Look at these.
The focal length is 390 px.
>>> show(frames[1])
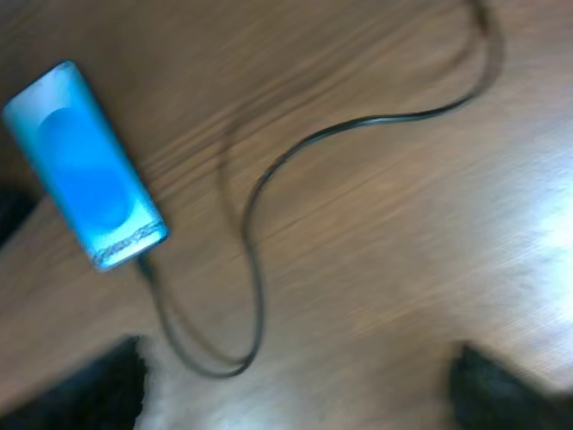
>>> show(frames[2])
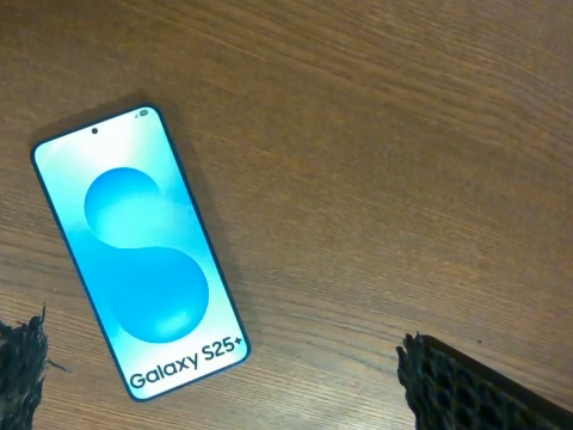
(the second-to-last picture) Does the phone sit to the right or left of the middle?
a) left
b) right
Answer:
a) left
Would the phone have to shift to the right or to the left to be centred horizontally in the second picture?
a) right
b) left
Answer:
a) right
